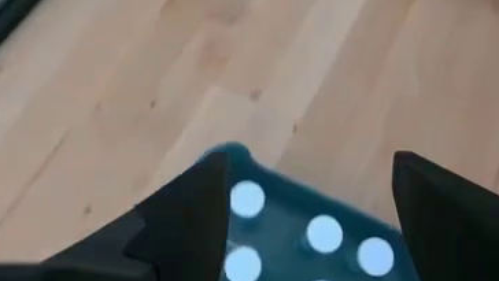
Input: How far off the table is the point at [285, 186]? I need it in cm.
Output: roughly 4.0 centimetres
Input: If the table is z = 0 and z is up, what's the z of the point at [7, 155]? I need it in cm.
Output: roughly 0.0 centimetres
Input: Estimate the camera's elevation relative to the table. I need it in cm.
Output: roughly 40.0 centimetres
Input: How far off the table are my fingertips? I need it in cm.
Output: roughly 29.3 centimetres
